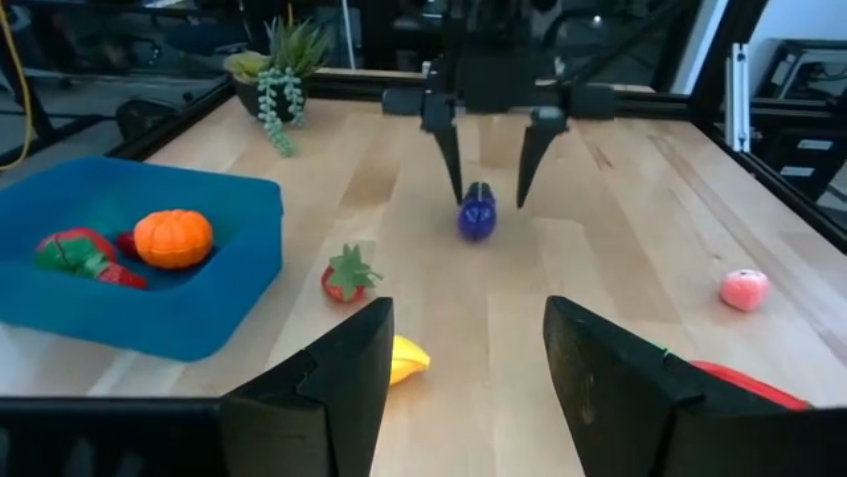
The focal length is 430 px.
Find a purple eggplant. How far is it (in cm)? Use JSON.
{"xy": [478, 211], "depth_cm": 36.1}
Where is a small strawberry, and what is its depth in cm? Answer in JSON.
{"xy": [348, 276], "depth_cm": 29.6}
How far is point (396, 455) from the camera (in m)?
0.217
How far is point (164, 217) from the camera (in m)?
0.314
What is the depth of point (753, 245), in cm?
38.9
